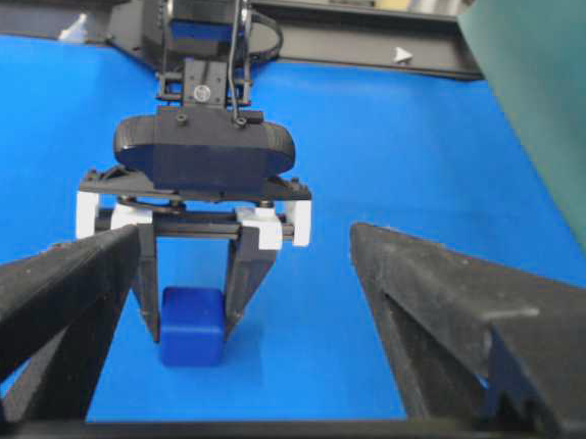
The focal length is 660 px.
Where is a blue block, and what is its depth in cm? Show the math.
Pixel: (192, 329)
Opposite edges: (192, 288), (192, 366)
Apparent size = 366 - 288 = 78 px
True size ~ 5.2 cm
Depth = focal length * true size / apparent size = 660 * 5.2 / 78 = 44.0 cm
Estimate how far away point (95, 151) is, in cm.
61.1
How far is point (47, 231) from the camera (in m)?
0.524
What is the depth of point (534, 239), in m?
0.587
